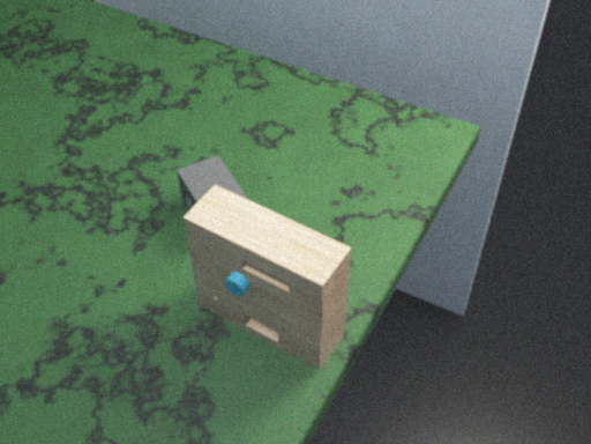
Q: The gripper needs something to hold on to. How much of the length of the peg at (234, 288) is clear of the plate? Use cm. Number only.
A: 1.1
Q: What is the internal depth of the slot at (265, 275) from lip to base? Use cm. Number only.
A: 0.5
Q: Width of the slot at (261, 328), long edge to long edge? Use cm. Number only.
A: 1.8
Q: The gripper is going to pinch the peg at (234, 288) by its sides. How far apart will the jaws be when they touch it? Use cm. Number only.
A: 2.2
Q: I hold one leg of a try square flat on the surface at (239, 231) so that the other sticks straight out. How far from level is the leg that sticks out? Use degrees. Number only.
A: 90
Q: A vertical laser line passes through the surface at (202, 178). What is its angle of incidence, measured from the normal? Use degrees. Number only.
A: 0
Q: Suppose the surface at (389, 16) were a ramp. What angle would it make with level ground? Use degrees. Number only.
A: 90
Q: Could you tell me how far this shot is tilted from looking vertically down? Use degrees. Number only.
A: 42
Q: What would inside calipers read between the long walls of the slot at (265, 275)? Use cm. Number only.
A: 1.4
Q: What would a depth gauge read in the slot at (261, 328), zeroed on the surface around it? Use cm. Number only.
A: 0.9
